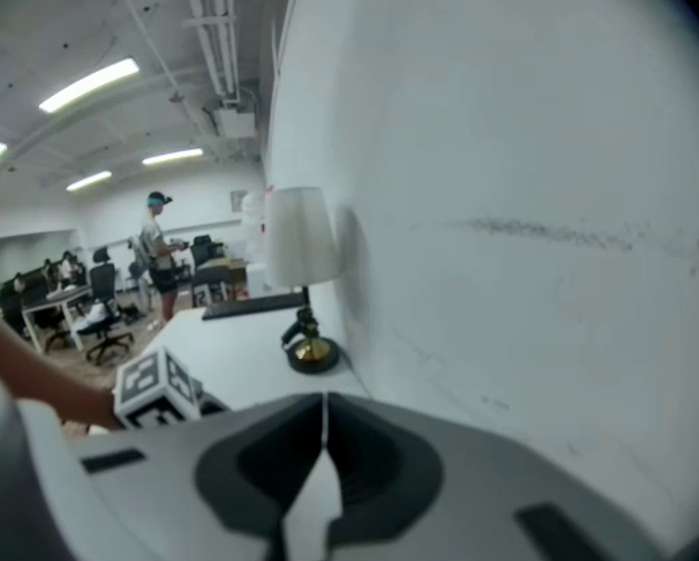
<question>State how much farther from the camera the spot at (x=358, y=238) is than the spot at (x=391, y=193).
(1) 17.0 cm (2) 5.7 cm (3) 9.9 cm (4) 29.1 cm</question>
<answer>(3)</answer>
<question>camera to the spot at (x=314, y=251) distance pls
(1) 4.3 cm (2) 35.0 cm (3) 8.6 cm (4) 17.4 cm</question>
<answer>(2)</answer>
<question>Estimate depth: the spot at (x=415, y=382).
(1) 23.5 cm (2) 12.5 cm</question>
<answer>(1)</answer>
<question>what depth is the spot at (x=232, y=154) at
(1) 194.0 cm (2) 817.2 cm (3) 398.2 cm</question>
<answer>(3)</answer>
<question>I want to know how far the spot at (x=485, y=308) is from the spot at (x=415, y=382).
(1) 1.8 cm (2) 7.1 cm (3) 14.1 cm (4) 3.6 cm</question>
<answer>(3)</answer>
